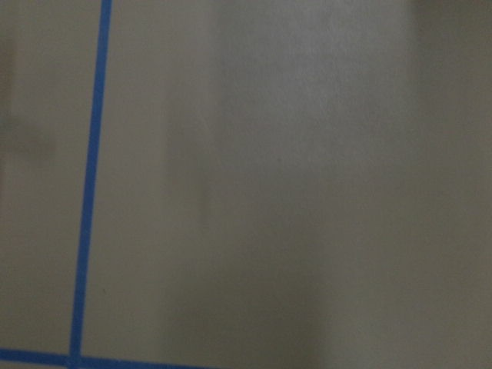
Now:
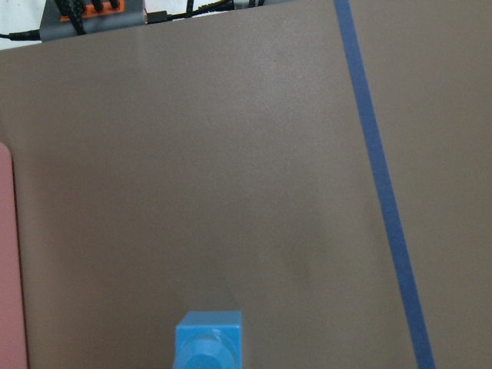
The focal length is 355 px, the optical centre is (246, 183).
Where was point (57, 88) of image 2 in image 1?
out of view
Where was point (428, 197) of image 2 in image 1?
[133, 42]
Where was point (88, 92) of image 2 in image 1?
out of view
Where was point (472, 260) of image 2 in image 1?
[148, 89]
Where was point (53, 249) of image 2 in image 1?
out of view
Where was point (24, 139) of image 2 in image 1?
out of view
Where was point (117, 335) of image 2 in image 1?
out of view
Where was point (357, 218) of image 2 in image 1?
[82, 49]
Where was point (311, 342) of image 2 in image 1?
[31, 121]
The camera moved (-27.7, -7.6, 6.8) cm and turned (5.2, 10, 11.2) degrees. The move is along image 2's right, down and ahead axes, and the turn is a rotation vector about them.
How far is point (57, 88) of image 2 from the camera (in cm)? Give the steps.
In image 1: out of view, so can't triangulate
Depth by eye ≈ 22.8 cm
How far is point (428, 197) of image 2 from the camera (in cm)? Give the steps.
In image 1: (133, 42)
Lens distortion: small
Corrected for the turn = (133, 42) rotated by (-5.2, -10, -11.2) degrees = (41, 100)
Parallax in x = 41 − 428 = -387 px
Pixels from centre = 41 − 246 = -205 px
Depth = (focal length × move right − pixels from centre × move ahead) ÷ parallax = (355 × (-27.7) − (-205) × 6.8) ÷ (-387) = (-9833.5 − (-1394)) ÷ (-387) = -8439.5 ÷ (-387) = 21.8 cm
